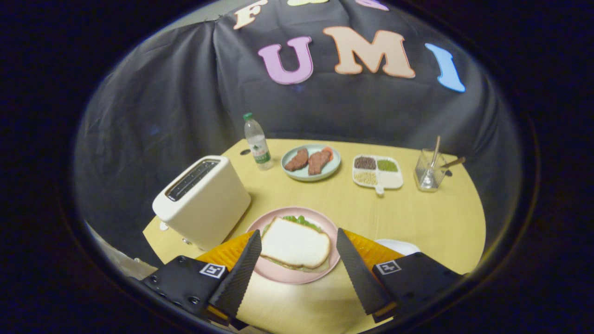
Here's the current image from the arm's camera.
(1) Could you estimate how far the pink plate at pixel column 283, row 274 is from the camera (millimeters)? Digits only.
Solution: 234
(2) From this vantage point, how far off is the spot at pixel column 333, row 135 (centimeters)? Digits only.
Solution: 75.3
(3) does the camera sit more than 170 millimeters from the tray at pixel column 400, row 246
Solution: Yes
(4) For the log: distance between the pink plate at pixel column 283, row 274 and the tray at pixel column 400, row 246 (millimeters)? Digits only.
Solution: 256
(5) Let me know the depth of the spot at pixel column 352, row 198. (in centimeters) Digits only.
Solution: 40.2
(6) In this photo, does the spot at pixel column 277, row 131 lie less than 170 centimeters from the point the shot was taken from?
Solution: Yes
